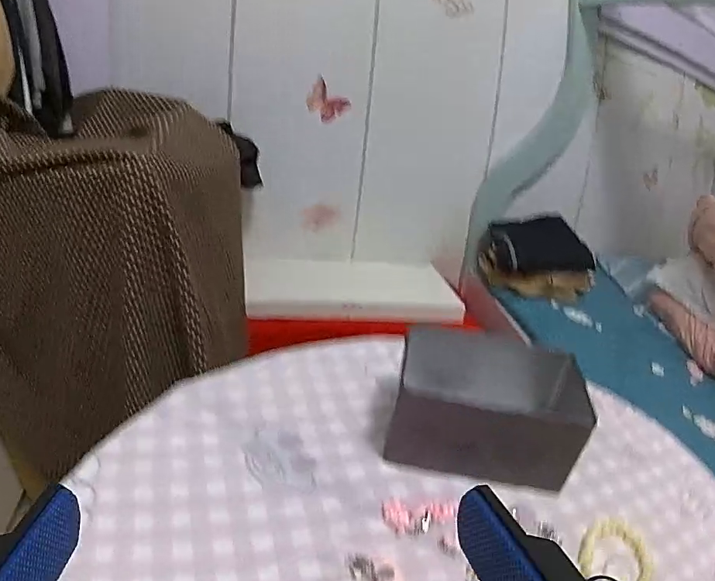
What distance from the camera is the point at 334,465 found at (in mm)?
319

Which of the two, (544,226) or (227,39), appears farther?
(544,226)

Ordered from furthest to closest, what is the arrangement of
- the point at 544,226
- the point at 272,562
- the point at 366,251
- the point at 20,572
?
the point at 366,251 → the point at 544,226 → the point at 272,562 → the point at 20,572

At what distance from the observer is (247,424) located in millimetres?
344

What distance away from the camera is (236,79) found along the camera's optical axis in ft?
4.047

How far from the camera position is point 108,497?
0.257m

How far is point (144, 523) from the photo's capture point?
0.245 meters

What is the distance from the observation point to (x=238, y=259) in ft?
3.436

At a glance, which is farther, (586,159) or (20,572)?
(586,159)

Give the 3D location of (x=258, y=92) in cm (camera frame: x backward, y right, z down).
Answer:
(-126.1, -25.9, -57.4)

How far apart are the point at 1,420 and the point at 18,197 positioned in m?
0.484

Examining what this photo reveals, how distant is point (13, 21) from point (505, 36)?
4.387 feet

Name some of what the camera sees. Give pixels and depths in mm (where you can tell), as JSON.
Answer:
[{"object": "yellow bracelet", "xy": [616, 550]}, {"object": "box", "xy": [488, 417], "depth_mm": 295}]

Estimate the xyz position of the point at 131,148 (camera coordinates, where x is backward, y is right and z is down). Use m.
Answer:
(-0.606, -0.312, -0.214)

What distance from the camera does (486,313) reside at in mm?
1407

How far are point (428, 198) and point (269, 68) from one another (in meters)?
0.622

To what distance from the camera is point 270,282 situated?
4.337 ft

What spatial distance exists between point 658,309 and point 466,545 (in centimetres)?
155.4
